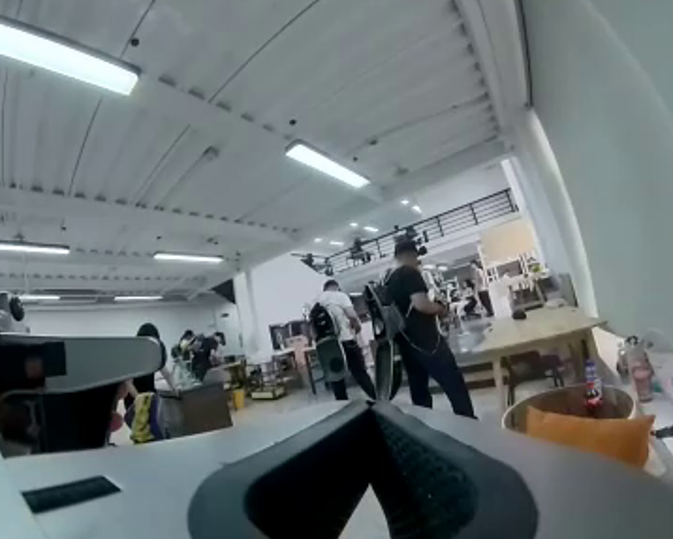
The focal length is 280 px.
Prompt: Find the real distance, not the image one, between the spot at pixel (397, 44) and the spot at pixel (132, 352). Answer in centimeters. Round it.
Response: 230

Prompt: Straight-line distance, the spot at pixel (587, 188) to the spot at pixel (254, 408)? Answer in centimeters. Round it.
Response: 496

Prompt: Given 30 cm, is the spot at pixel (132, 352) nearer the camera than that? Answer yes or no.
Response: Yes

